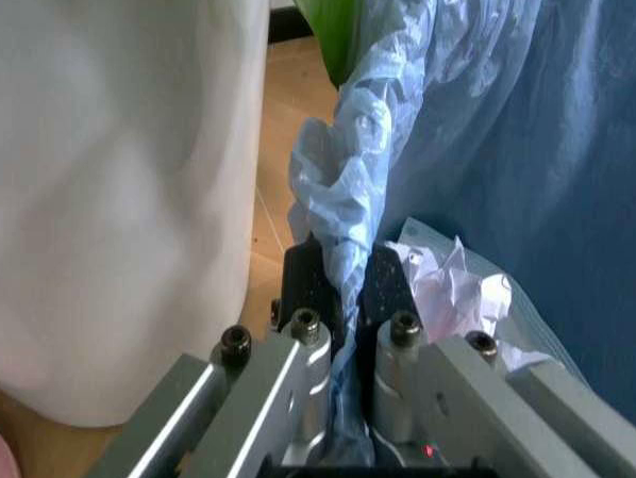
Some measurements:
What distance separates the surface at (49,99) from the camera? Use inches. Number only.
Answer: 5.9
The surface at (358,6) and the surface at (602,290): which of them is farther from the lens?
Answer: surface at (602,290)
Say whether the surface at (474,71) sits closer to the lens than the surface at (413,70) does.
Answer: No.
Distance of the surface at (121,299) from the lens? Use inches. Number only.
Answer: 10.2
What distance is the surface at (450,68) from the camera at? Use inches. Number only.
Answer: 6.5
